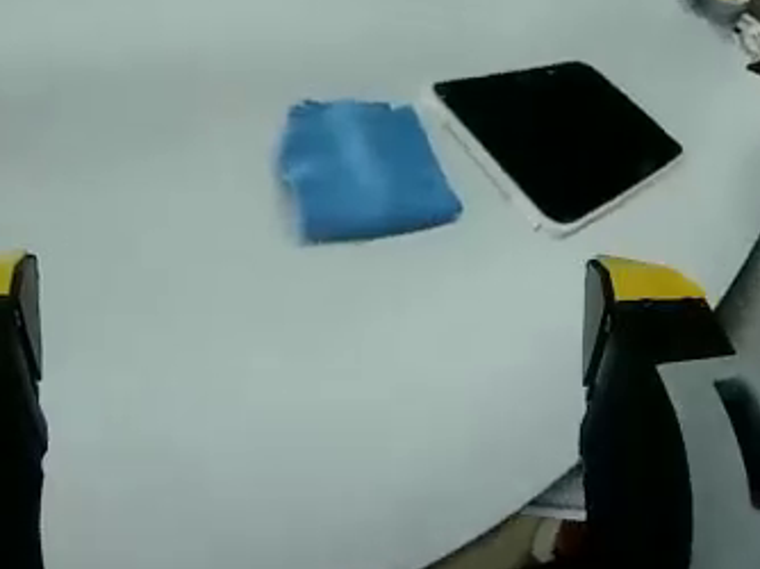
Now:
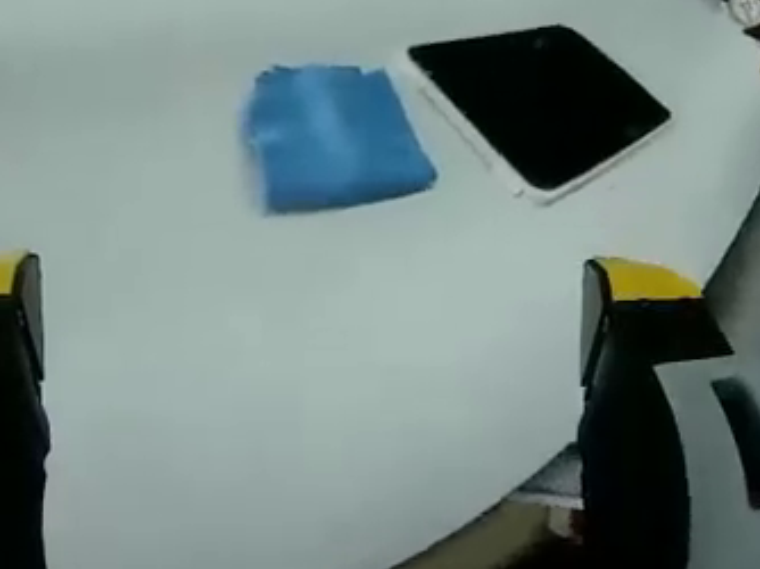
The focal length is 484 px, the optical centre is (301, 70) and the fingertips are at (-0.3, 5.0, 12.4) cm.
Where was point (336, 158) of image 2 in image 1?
[367, 190]
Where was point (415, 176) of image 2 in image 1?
[440, 209]
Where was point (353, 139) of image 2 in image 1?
[383, 172]
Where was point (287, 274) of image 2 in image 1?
[320, 303]
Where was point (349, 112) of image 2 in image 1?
[378, 146]
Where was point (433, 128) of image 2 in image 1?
[457, 162]
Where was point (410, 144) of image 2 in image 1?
[436, 177]
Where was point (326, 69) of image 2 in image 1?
[356, 104]
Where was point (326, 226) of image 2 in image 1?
[354, 257]
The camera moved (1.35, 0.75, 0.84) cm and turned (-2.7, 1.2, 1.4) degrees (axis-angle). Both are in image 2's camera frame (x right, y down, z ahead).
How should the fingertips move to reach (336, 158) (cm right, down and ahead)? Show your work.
In image 1: (367, 190)
Lens distortion: small
Without the rotation = (367, 190) rotated by (2.7, -1.2, -1.4) degrees = (359, 164)
Disparity in x = 359 - 336 = 23 px
Pixels from centre = 359 - 301 = 58 px
Depth = (focal length * move right - pixels from centre * move ahead) / disparity = (484 * 1.35 - 58 * 0.84) / 23 = (653.4 - 48.72) / 23 = 604.68 / 23 = 26.3 cm
Right of the camera = (x - centre x) * depth / focal length = (336 - 301) * 26.3 / 484 = 1.9 cm
Down from the camera = (y - centre y) * depth / focal length = (158 - 70) * 26.3 / 484 = 4.8 cm
From the fingertips = (right, down, depth) - fingertips = (1.9, 4.8, 26.3) - (-0.3, 5.0, 12.4) = (2.2, -0.2, 13.9) cm
Between the fingers? no
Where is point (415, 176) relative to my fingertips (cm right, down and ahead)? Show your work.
In image 1: (440, 209)
Lens distortion: too large to triangulate
Estimated depth: about 26.4 cm
Right of the camera: about 6.5 cm
Down from the camera: about 6.0 cm
From the fingertips = (right, down, depth) - fingertips = (6.5, 6.0, 26.4) - (-0.3, 5.0, 12.4) = (6.8, 1.0, 14.0) cm
Between the fingers? no
